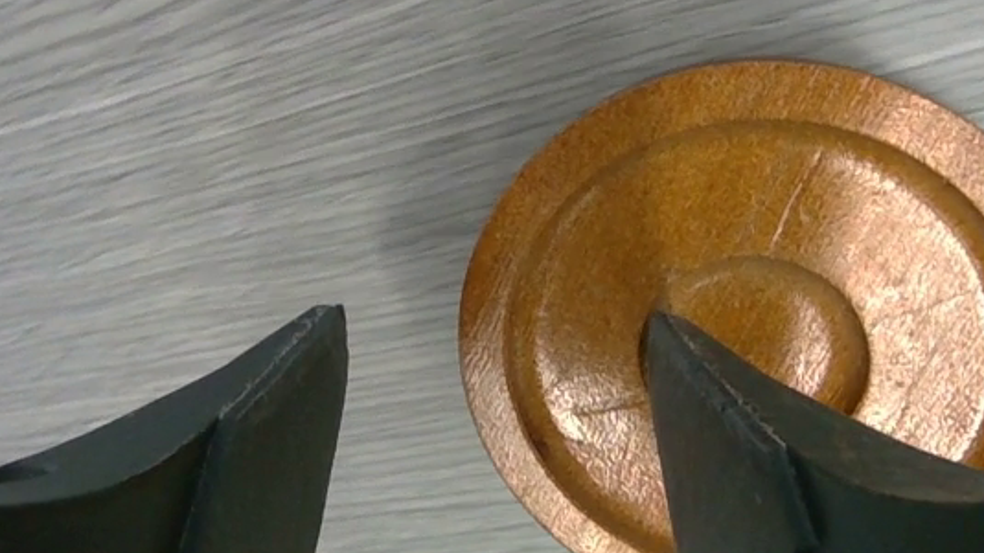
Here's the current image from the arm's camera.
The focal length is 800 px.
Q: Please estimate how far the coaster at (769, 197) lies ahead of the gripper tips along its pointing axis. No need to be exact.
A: 1 centimetre
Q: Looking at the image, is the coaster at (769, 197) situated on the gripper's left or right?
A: right
